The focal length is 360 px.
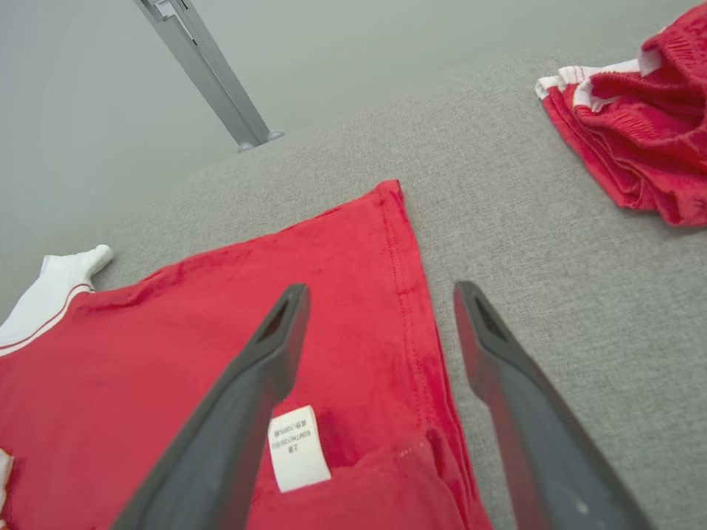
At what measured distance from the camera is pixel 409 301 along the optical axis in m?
0.20

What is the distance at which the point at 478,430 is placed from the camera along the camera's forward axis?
159mm

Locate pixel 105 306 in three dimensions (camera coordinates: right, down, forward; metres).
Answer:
(-0.199, 0.033, 0.295)

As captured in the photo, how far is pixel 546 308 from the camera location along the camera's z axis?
0.18 m

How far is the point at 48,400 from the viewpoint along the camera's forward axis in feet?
0.87

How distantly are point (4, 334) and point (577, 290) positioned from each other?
1.587 feet

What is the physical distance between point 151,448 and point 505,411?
21.7 centimetres

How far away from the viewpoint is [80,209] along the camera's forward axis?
835 mm

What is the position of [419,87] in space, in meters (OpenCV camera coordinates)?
(0.067, -0.180, 0.364)

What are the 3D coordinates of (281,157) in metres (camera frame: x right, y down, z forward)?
(-0.072, -0.110, 0.371)

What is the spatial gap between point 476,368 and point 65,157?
920 mm

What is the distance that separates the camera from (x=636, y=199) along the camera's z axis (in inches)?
7.48

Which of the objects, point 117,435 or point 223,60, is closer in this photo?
point 117,435

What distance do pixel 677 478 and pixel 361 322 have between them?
0.488 ft

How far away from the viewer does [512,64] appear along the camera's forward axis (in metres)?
0.33

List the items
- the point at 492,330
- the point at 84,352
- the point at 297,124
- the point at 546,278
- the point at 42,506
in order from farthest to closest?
1. the point at 297,124
2. the point at 84,352
3. the point at 42,506
4. the point at 546,278
5. the point at 492,330

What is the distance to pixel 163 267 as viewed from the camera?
0.959ft

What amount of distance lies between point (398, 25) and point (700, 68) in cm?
49.9

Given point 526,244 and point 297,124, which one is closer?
point 526,244

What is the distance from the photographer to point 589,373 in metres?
0.16

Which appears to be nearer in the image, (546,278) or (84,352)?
(546,278)

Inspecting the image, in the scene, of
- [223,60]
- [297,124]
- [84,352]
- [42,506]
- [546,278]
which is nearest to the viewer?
[546,278]

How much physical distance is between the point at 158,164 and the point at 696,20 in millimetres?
826
